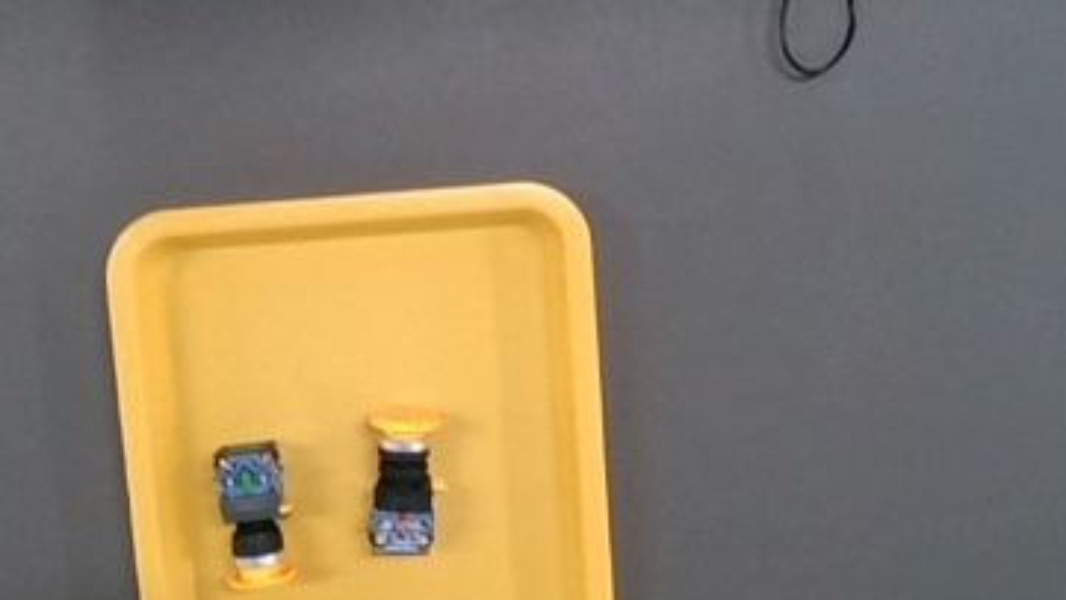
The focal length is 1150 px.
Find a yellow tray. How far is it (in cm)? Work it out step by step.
Location: (299, 314)
Edge pixels: (131, 506), (605, 470)
Size in the image = √((605 − 131)² + (506 − 470)²) = 475 px
Physical size ≈ 26.6 cm
Distance = focal length × physical size / size in the image = 1150 × 26.6 / 475 = 64.4 cm
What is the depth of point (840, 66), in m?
0.646
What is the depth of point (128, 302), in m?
0.625
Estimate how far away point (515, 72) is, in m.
0.645
